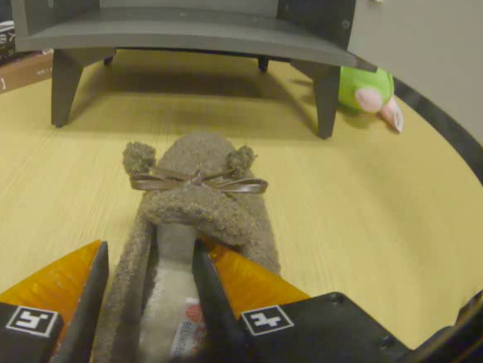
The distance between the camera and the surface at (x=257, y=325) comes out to 77 mm.
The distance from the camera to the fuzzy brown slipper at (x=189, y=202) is 130 mm.
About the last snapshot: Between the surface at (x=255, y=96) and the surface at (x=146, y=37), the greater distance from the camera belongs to the surface at (x=255, y=96).
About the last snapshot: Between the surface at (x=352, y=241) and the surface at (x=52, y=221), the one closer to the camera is the surface at (x=52, y=221).
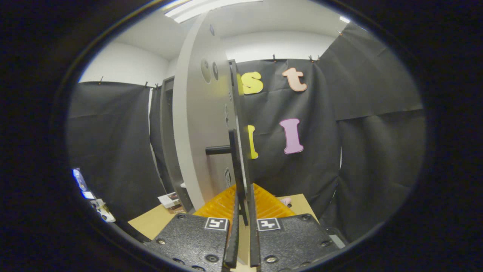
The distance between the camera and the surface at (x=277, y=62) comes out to 923 mm.
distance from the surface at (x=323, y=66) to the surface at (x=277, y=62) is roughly 456 mm
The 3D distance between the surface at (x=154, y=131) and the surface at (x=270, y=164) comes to 1208 mm.
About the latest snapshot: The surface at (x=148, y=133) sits 1030 mm from the camera.
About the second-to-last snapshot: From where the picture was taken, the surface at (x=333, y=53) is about 240 mm away.
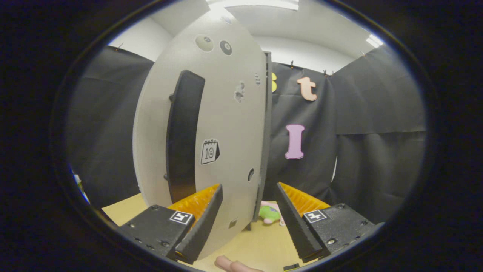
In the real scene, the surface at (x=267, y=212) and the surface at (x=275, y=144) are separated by 579 mm, point to point.
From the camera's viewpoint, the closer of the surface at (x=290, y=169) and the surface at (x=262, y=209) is the surface at (x=262, y=209).
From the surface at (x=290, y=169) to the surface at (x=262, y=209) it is 483 mm.
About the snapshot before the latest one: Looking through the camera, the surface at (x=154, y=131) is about 1054 mm away.
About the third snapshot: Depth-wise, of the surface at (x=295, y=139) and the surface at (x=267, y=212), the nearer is the surface at (x=267, y=212).
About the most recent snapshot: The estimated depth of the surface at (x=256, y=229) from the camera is 466 mm.
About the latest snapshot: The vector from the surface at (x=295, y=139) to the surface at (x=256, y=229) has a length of 781 mm.
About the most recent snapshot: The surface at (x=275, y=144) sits 945 mm from the camera.
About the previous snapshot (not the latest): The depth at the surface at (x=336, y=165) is 860 mm.
